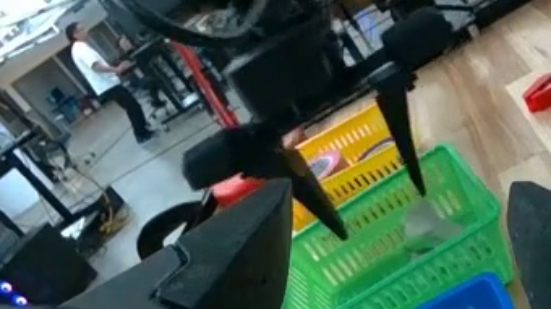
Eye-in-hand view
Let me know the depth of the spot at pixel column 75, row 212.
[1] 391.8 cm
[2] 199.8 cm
1
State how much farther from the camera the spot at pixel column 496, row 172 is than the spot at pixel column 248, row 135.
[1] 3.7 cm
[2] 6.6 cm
2
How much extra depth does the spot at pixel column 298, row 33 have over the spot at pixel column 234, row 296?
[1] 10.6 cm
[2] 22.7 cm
2
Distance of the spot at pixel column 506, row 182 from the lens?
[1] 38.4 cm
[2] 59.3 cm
1
